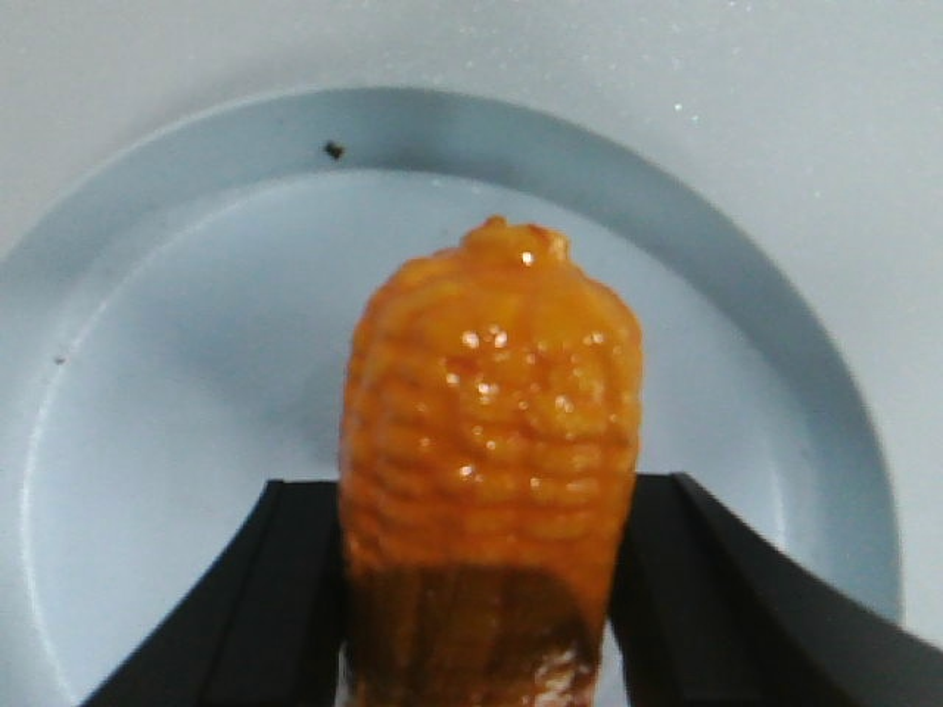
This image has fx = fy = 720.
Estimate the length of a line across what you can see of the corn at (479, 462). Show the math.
True span ≈ 3.9 cm
Edges: (340, 459), (633, 467)
Span in the image = √((633 - 340)² + (467 - 459)²) = 293 px
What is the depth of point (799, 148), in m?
0.137
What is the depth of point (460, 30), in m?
0.137
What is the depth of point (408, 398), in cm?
8.9
